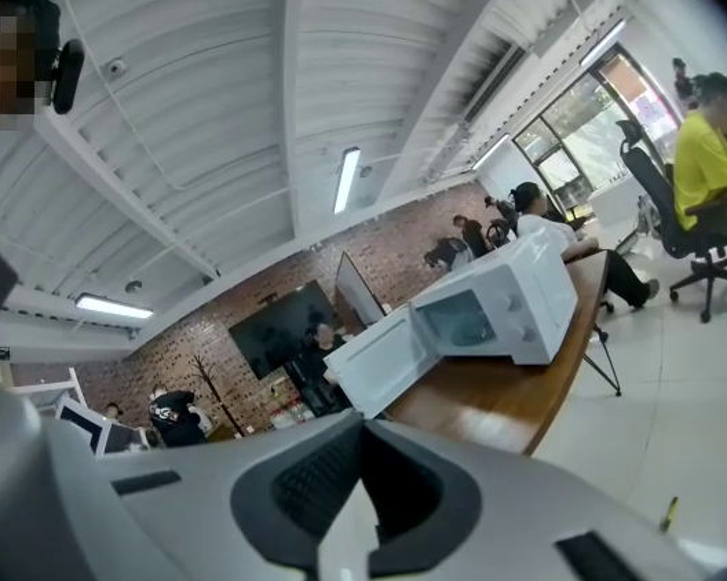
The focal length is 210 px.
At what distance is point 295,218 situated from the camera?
296.8 cm

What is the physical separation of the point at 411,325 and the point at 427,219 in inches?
162.34

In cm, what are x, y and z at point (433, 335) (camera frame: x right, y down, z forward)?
(25.8, 16.3, 73.4)

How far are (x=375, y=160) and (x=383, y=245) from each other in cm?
155.3

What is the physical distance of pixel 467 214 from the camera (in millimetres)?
4637

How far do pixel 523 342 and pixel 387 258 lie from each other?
3.518 metres

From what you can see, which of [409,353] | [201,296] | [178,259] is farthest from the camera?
[201,296]

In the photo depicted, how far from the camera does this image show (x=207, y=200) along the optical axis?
75.39 inches

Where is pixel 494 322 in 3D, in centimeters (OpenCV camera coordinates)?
(31.3, 7.2, 44.2)

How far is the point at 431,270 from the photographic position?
12.998 ft

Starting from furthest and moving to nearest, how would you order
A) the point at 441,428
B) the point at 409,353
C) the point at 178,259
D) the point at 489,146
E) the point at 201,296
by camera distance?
the point at 489,146 → the point at 201,296 → the point at 178,259 → the point at 409,353 → the point at 441,428

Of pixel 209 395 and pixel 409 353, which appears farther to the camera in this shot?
pixel 209 395

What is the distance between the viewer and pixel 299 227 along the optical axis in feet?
10.933

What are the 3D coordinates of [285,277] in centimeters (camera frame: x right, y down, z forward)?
(-128.3, -22.7, 332.1)

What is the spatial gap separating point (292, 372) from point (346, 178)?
2.552 m

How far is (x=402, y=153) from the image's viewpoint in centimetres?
291.2

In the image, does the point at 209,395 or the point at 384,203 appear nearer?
the point at 209,395

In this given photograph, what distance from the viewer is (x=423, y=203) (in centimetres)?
442.2

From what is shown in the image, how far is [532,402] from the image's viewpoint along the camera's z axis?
11.88 inches

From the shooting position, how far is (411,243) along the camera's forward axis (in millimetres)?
4036

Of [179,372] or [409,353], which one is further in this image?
[179,372]

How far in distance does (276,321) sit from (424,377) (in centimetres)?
215.9

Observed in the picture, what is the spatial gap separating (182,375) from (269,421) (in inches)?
64.14
